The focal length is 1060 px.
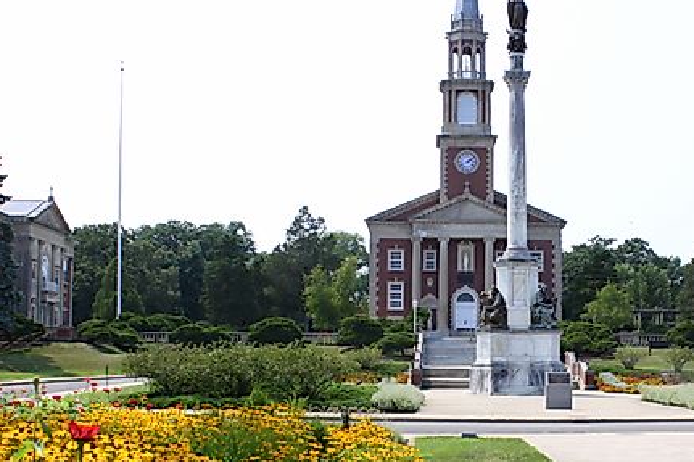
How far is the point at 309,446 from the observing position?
27.4ft

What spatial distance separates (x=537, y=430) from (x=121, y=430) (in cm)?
1508

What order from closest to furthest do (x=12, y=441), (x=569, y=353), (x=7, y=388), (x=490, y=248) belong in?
(x=12, y=441), (x=7, y=388), (x=569, y=353), (x=490, y=248)

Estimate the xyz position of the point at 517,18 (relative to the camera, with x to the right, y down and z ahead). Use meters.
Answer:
(6.64, -8.23, 41.48)

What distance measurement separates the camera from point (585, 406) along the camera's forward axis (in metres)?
28.5

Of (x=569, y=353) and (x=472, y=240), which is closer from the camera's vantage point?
(x=569, y=353)

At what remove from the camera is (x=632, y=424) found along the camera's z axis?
23.3 metres

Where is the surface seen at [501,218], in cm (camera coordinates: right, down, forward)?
(1059, -90, 7251)

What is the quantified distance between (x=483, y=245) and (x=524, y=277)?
36.0 meters

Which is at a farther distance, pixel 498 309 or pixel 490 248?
pixel 490 248

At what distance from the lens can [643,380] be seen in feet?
126

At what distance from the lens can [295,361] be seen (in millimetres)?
28190

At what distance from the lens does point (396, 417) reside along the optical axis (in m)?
24.3

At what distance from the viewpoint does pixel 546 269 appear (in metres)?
73.6

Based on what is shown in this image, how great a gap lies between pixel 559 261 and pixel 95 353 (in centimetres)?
3360

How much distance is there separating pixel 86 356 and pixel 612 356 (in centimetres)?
2628

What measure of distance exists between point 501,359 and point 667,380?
6.76 metres

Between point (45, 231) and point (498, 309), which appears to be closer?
point (498, 309)

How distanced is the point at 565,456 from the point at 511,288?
22.4m

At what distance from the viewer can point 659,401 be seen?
29969 mm

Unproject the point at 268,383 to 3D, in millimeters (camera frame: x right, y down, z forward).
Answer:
(-2016, 3955, 27680)

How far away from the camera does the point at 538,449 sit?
16.4 metres

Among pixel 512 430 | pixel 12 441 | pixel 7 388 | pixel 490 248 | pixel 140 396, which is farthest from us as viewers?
pixel 490 248
